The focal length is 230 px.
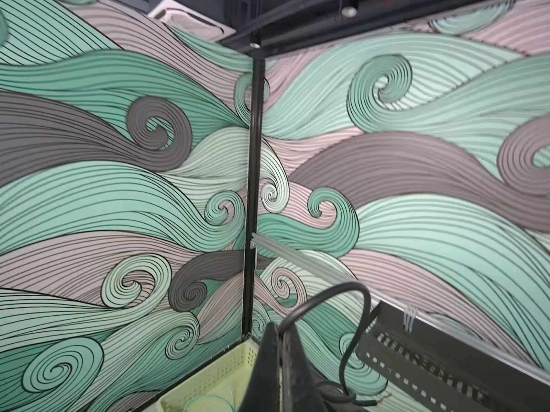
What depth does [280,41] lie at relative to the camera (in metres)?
0.617

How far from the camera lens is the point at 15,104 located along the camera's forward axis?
0.407 m

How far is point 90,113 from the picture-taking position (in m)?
0.479

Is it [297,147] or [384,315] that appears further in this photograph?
[297,147]

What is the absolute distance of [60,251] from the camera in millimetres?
490

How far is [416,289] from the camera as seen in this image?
50.7 cm

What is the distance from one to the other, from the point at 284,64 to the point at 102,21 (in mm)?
436

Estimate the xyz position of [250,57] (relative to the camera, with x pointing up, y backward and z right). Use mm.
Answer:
(432, -716, -77)

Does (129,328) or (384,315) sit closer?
(384,315)

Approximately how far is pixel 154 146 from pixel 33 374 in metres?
0.523

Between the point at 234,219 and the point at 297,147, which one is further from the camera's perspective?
the point at 234,219

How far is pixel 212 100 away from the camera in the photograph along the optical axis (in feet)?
2.163

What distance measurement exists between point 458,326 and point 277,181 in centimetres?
54.9

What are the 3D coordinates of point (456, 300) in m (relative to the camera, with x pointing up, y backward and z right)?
(-0.176, -0.459, 0.362)

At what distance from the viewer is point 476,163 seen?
416 millimetres

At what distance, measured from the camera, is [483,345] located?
43.4 centimetres

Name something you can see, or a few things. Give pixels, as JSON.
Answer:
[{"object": "black cable", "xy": [338, 288]}]

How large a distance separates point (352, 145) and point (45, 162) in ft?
2.119
